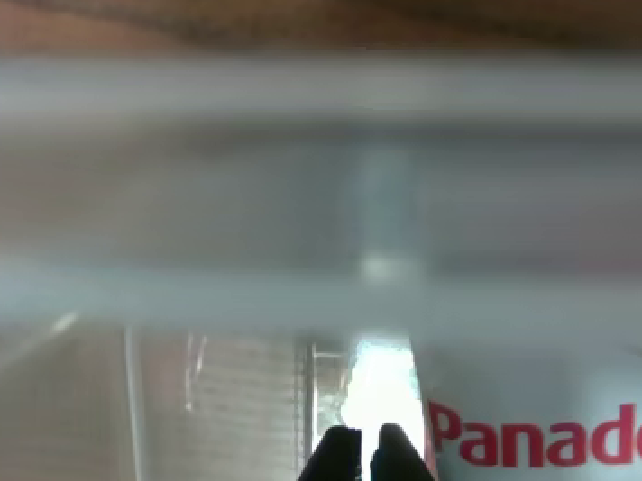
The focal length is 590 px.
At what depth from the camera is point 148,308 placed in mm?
129

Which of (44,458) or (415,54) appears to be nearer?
(415,54)

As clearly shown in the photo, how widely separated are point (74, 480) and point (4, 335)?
40 millimetres

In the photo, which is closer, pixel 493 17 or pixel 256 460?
pixel 493 17

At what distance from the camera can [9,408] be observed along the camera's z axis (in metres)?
0.14

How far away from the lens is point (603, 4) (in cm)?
9.8

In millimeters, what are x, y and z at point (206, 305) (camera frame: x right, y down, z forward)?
(-24, 14, 127)

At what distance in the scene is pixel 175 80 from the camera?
114 millimetres

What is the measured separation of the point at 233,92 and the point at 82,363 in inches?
2.79

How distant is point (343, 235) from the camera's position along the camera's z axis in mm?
116

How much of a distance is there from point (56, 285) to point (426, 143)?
0.278 ft

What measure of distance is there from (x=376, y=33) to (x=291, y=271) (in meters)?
0.05

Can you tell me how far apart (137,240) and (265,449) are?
0.180ft

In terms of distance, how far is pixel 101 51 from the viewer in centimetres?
11.4

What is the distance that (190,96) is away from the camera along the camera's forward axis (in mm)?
114

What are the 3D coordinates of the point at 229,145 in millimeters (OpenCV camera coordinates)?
(-18, -19, 116)

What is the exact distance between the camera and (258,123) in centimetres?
11.4

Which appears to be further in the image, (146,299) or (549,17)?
(146,299)

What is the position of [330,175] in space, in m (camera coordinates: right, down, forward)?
(0.002, -0.013, 0.114)

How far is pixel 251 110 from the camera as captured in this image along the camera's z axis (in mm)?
113

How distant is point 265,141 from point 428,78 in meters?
0.03
